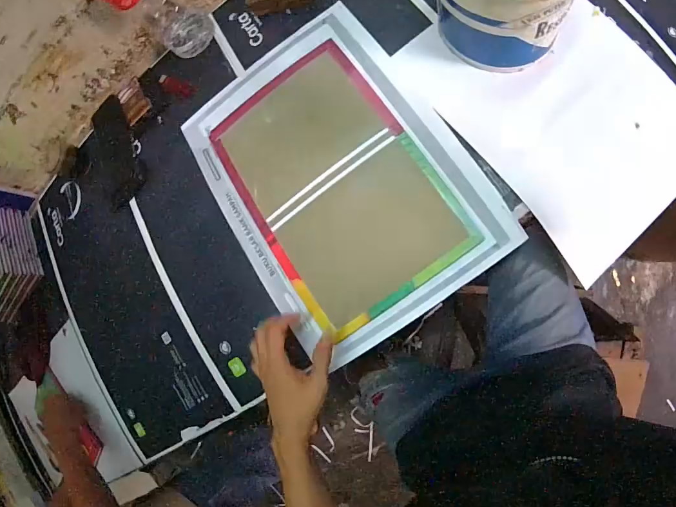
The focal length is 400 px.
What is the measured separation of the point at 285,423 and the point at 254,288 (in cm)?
21.5

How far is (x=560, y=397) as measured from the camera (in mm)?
494

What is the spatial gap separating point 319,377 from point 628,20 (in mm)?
668

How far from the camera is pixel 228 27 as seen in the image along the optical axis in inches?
23.29

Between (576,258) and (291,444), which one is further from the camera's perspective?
(576,258)

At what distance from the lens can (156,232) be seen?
615 mm

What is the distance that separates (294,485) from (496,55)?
58.2 cm

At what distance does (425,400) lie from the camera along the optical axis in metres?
0.609

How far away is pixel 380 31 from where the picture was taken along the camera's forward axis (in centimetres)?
51.0

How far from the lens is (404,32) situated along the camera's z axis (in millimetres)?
500

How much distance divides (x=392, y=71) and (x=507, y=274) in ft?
1.111

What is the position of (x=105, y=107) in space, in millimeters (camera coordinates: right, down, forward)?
(-496, -284, 676)

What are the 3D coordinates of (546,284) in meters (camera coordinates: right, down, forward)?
(0.294, 0.049, 0.506)

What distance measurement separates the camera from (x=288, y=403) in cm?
40.7

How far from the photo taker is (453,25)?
1.412 feet

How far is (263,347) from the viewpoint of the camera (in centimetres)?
43.9

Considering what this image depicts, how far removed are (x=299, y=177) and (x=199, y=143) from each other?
0.194 m

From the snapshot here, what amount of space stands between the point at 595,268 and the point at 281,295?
0.440m

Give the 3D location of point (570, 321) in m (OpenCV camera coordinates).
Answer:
(0.328, 0.105, 0.489)
